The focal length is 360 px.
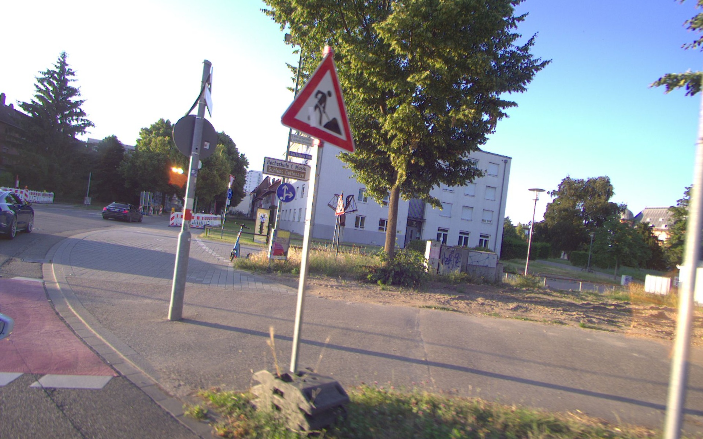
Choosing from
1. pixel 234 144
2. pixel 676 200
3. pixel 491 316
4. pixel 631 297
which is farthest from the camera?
pixel 234 144

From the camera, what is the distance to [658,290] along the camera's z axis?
64.9ft

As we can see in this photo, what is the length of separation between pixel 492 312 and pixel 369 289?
3.15m

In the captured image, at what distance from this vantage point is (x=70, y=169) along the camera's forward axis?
46593 millimetres

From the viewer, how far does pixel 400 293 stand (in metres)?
9.65

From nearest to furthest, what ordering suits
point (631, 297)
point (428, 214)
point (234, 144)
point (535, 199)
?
point (535, 199) < point (631, 297) < point (428, 214) < point (234, 144)

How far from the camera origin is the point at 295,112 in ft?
8.82

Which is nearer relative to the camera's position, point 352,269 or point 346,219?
point 352,269

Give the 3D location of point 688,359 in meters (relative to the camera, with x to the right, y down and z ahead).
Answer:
(5.81, 2.18, 6.26)

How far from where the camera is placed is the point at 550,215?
70.2 m

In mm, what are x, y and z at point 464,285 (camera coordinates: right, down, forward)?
(3778, 1834, 12203)

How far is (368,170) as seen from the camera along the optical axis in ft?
36.8

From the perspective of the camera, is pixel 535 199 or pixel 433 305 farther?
pixel 535 199

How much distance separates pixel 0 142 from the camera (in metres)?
44.4

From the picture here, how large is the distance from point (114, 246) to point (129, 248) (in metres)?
0.61

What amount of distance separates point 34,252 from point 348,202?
26.1 metres

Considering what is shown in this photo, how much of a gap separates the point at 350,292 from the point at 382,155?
452cm

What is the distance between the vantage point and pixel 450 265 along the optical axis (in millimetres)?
13867

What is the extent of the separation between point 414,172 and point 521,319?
5.20 meters

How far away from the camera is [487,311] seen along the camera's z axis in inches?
334

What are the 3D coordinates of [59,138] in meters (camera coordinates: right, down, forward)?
(-38.08, -11.40, 46.95)

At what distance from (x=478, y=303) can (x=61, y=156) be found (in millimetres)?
55688

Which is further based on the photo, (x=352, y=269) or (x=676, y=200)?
(x=676, y=200)
